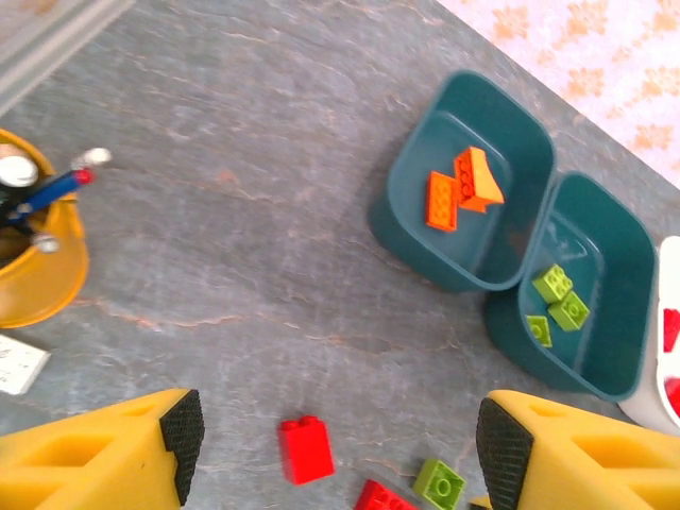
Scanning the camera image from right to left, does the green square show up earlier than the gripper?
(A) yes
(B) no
(A) yes
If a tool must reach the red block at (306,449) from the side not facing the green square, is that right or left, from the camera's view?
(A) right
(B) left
(B) left
